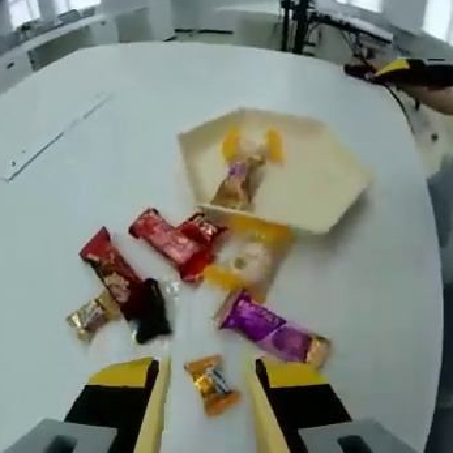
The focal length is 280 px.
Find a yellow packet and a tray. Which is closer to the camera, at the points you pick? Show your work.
Yellow packet: pixel (251, 266), depth: about 21.1 cm
Tray: pixel (306, 193), depth: about 28.1 cm
Depths: 21.1 < 28.1
Closer to the camera: yellow packet
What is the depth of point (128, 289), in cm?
20.9
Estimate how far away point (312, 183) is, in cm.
29.1
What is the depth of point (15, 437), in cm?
14.3
